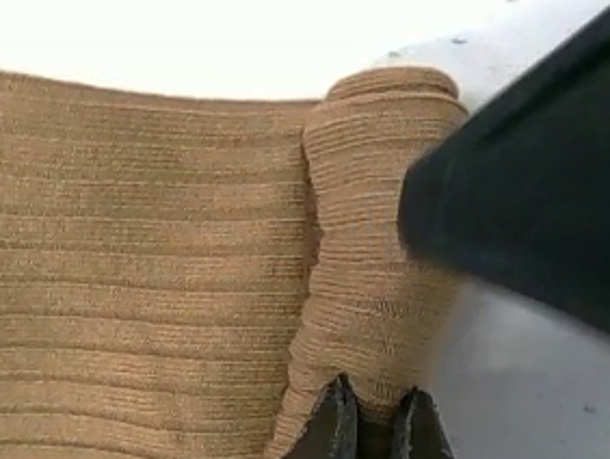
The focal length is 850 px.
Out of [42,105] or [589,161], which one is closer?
[589,161]

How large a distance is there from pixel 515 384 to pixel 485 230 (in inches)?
2.94

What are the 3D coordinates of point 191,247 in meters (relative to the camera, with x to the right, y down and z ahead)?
(-0.020, 0.004, 0.161)

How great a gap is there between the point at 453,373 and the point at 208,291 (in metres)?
0.05

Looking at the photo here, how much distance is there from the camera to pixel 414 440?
4.37 inches

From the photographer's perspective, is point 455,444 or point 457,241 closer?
point 457,241

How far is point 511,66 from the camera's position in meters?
0.17

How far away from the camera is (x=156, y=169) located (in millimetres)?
162

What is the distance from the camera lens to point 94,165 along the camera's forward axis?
0.531ft

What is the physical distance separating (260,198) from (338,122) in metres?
0.02

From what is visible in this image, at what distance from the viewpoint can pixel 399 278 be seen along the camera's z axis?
0.470ft

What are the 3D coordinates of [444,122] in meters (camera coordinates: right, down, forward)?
(0.024, -0.018, 0.144)

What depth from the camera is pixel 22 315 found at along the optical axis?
16.0 cm

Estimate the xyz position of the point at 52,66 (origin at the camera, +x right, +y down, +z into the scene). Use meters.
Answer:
(-0.046, -0.030, 0.168)

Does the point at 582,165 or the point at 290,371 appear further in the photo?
the point at 290,371

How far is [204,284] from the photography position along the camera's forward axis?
159 millimetres

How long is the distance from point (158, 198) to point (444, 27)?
6.4cm

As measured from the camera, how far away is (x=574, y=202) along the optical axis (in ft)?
0.31

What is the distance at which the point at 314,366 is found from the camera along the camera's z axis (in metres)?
0.15

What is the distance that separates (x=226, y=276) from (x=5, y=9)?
0.210 ft

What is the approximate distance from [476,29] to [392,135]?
38 mm
